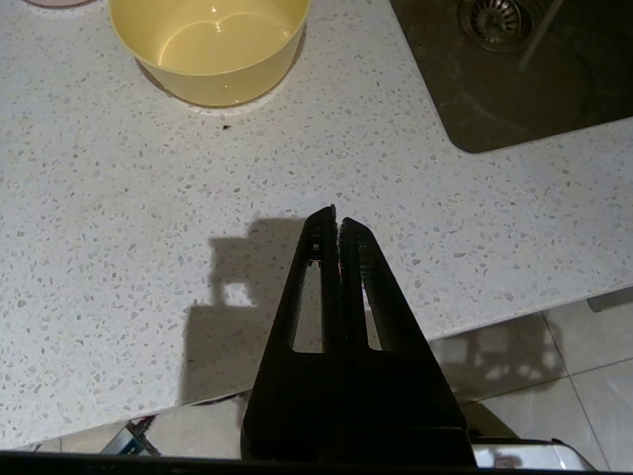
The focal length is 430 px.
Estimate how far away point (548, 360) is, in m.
0.869
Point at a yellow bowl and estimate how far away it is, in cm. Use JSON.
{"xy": [210, 47], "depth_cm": 29.5}
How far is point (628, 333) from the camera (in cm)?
84.9
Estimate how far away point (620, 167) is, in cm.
25.8
